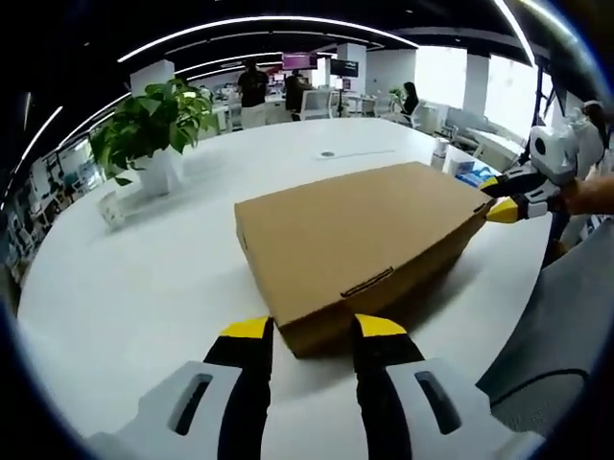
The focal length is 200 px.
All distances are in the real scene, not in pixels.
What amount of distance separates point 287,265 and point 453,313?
210 millimetres

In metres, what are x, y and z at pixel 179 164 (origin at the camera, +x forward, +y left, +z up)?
(0.458, 0.378, 0.180)

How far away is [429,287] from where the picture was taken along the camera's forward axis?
223 mm

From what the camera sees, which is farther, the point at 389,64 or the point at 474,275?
the point at 389,64

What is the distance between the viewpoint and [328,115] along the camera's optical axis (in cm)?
260.9

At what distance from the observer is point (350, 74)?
9.955 feet

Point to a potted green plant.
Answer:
(153,124)

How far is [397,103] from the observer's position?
10.484 ft

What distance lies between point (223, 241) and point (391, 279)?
0.856 ft

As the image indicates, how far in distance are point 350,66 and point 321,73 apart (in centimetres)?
251.1

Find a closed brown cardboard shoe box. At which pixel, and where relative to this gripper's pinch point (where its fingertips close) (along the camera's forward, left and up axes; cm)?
[360,240], offset (2.6, -3.7, 4.2)

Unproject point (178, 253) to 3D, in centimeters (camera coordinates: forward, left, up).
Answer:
(27.7, 22.2, -4.1)

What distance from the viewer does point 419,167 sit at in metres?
0.271

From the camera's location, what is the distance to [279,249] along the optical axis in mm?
152

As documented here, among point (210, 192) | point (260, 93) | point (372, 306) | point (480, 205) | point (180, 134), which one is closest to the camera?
point (372, 306)

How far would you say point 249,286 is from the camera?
23.6cm

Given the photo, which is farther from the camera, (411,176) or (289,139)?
(289,139)

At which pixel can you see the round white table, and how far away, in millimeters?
(144,287), 219 millimeters

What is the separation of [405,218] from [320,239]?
7.9 cm

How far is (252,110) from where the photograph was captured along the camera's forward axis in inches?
90.24
